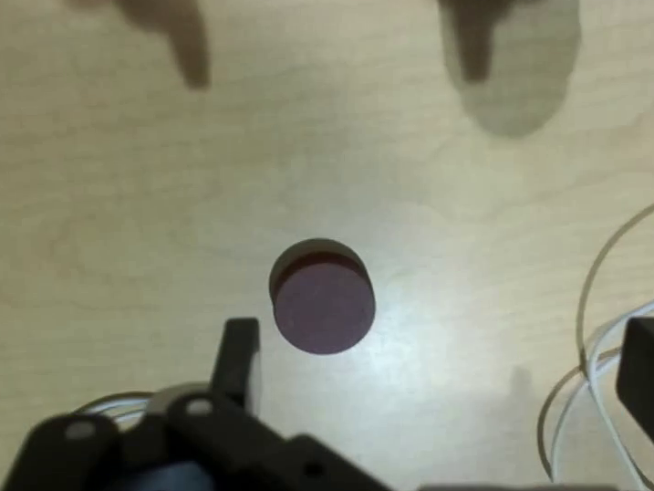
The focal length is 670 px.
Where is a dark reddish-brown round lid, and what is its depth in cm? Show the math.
Position in the image: (320, 284)
Opposite edges: (274, 304), (371, 288)
Size in the image = sqrt((371 - 274)^2 + (304 - 288)^2) = 98 px
Physical size: about 3.5 cm
Depth = focal length * physical size / size in the image = 670 * 3.5 / 98 = 23.9 cm
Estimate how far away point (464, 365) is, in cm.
28.5
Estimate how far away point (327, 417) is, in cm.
29.1
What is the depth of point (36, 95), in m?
0.238
